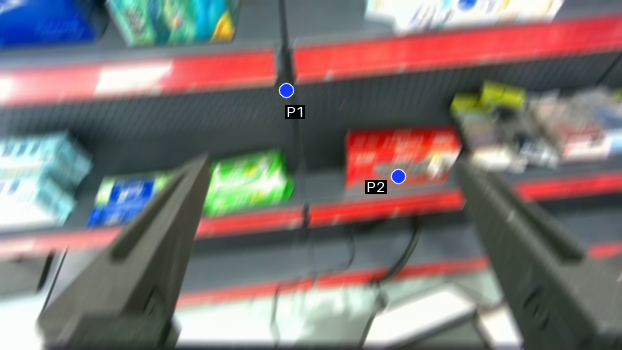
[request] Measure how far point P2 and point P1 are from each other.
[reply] 0.323 m
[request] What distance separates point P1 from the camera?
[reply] 0.733 m
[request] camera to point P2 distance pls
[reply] 0.639 m
